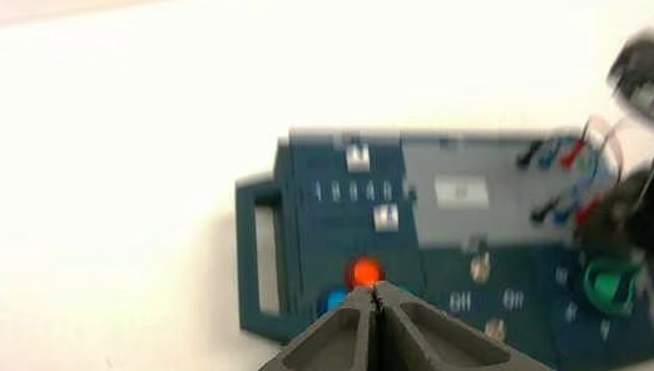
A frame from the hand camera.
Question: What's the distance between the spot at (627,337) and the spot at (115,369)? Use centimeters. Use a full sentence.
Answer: A string stretched from the spot at (627,337) to the spot at (115,369) would measure 42.5 cm.

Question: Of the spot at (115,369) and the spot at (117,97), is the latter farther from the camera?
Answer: Yes

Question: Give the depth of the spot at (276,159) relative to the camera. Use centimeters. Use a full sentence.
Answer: The distance from the camera to the spot at (276,159) is 46.8 cm.

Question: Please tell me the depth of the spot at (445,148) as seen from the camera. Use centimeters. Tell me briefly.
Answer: The depth of the spot at (445,148) is 50.1 cm.

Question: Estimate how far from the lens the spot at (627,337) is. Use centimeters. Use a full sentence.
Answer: Judging by eye, the spot at (627,337) is 43.9 cm from the camera.

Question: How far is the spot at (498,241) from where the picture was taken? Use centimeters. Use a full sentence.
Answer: The spot at (498,241) lies at roughly 46.4 cm from the camera.

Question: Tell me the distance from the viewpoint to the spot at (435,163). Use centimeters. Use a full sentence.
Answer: The spot at (435,163) appears at a camera distance of 49.1 cm.

